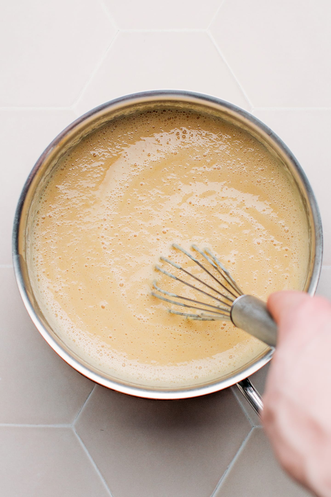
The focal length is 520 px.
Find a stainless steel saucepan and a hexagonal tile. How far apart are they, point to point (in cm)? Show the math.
Stainless steel saucepan: pixel (89, 128), depth ≈ 34.6 cm
Hexagonal tile: pixel (161, 67), depth ≈ 39.4 cm
Offset in the image plane ≈ 7.3 cm
Depth offset = 39.4 − 34.6 = 4.8 cm
Distance = √(offset in the image plane² + depth offset²) = √(7.3² + 4.8²) = 8.7 cm
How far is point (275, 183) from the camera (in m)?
0.362
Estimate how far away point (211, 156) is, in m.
0.366
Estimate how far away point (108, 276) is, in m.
0.358
